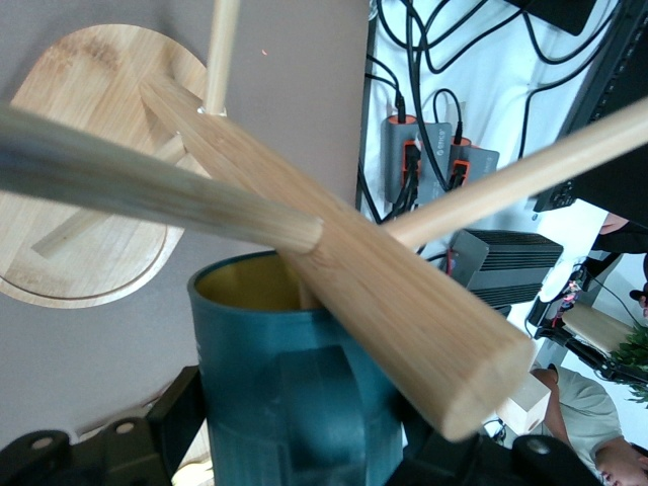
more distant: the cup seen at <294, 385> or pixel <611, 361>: Pixel <611, 361>.
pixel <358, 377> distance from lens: 113 millimetres.
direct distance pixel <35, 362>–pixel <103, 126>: 214 millimetres.
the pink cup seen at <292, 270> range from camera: Not in frame.
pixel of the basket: Not in frame.
